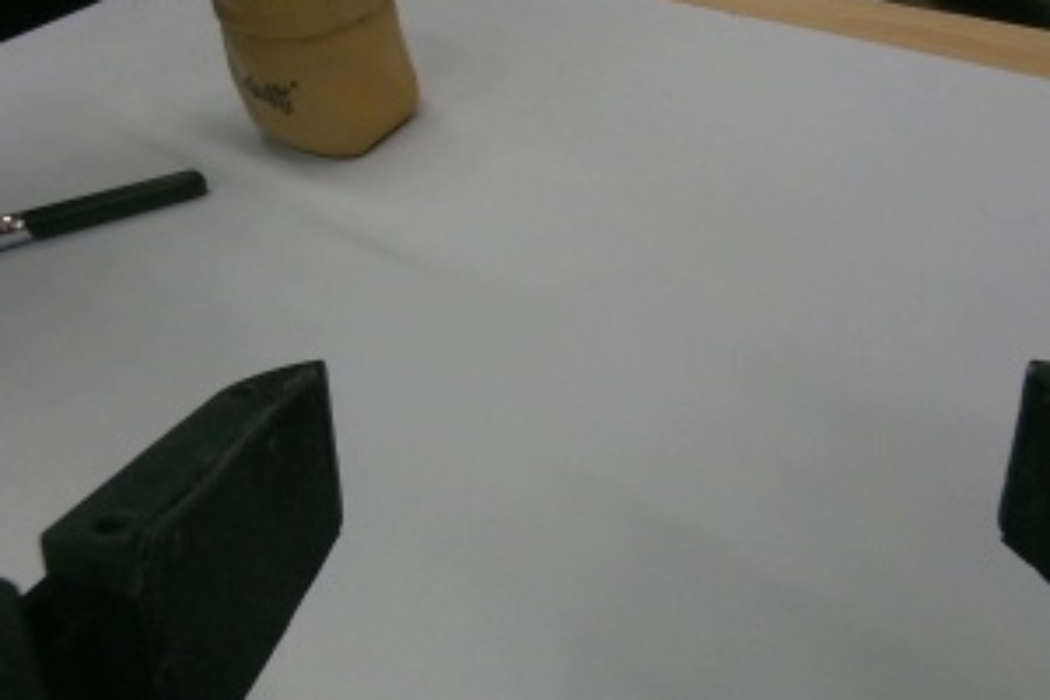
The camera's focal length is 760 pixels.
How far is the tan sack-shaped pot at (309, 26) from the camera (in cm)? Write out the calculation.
Actual size ≈ 7.5 cm
Edges: (233, 66), (398, 20)
Size in the image = √((398 − 233)² + (66 − 20)²) = 171 px
Depth = focal length × actual size / size in the image = 760 × 7.5 / 171 = 33.3 cm
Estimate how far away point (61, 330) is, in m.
0.286
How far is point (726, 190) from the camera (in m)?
0.311
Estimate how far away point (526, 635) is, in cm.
19.0
